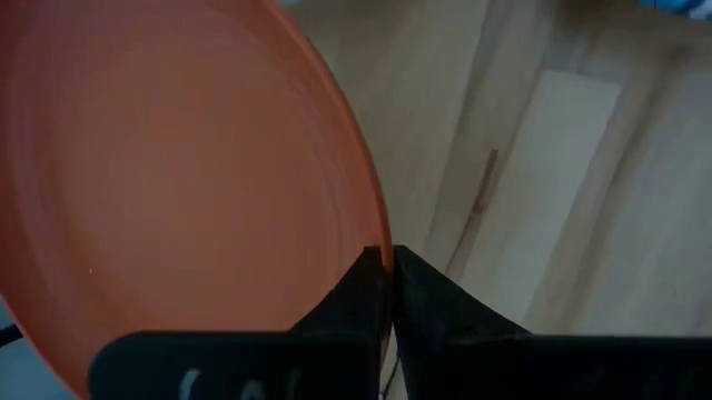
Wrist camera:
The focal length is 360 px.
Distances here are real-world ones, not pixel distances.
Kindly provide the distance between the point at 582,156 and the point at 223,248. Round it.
0.20 m.

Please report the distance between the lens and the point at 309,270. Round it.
0.13 m.

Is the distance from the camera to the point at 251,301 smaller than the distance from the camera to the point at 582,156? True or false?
True.

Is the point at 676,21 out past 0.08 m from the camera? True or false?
True.

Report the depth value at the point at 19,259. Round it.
0.16 m.

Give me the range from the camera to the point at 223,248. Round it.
0.14 m.

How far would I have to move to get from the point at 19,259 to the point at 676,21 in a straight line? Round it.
0.34 m.

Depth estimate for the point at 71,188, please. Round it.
0.16 m.

